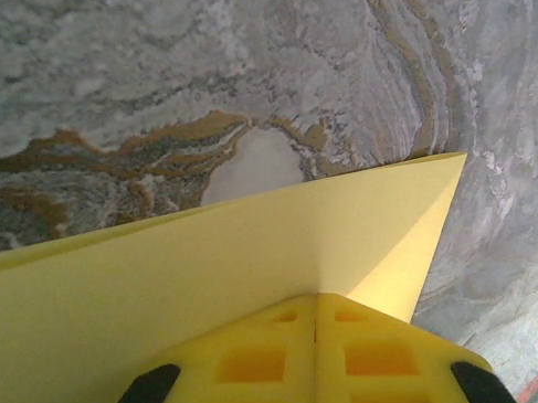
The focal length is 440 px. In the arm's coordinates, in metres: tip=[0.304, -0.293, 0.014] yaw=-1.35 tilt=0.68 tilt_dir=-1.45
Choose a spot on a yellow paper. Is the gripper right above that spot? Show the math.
Yellow paper: at (54, 322)
Where the gripper would land: (308, 316)
Offset right in the picture ~ -0.042 m
Offset up in the picture ~ 0.031 m
Picture right, in the arm's axes = (cos(yaw), sin(yaw)) = (cos(-1.35), sin(-1.35)) = (0.219, -0.976)
Picture up, in the arm's axes = (-sin(yaw), cos(yaw)) = (0.976, 0.219)
Move = offset right * picture right + offset up * picture up = -0.042 * (0.219, -0.976) + 0.031 * (0.976, 0.219) = (0.021, 0.048) m
New position = tip + move = (0.304, -0.293) + (0.021, 0.048) = (0.325, -0.245) m
Distance to move = sqrt(0.021**2 + 0.048**2) = 0.052 m
Lined up (within 0.02 m)? 0.052 >= 0.02, so no
